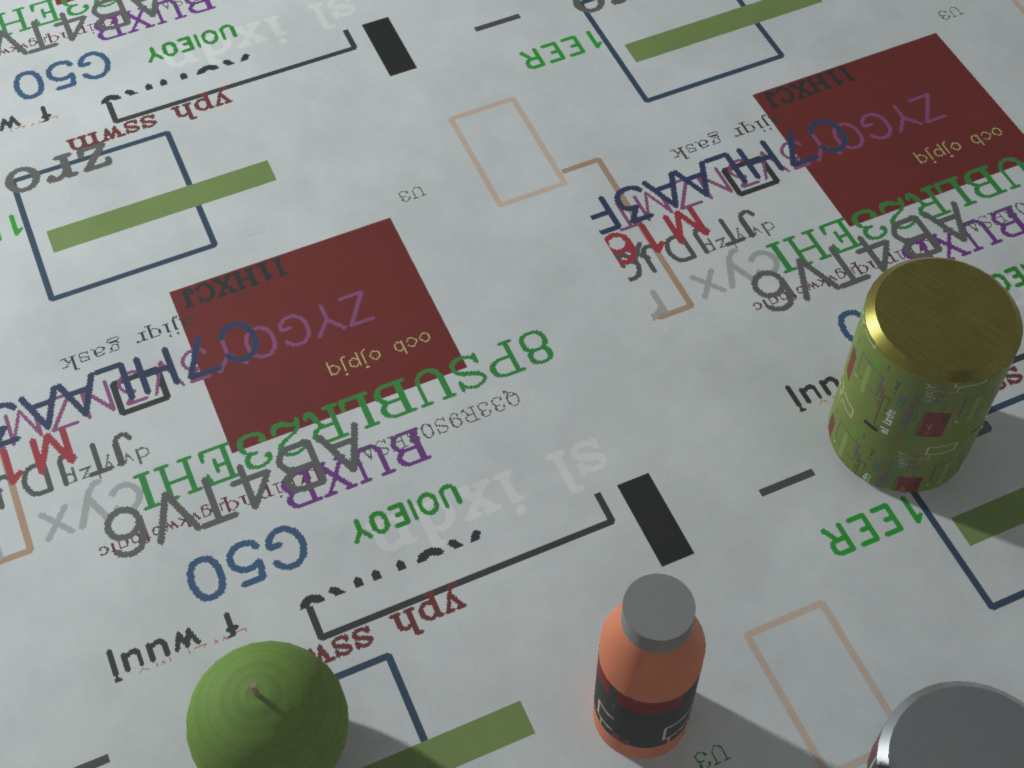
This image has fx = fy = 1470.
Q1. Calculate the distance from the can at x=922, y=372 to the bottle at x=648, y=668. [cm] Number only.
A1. 19.3

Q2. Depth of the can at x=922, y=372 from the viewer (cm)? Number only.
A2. 67.6

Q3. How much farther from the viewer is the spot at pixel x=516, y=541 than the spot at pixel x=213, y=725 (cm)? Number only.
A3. 11.7

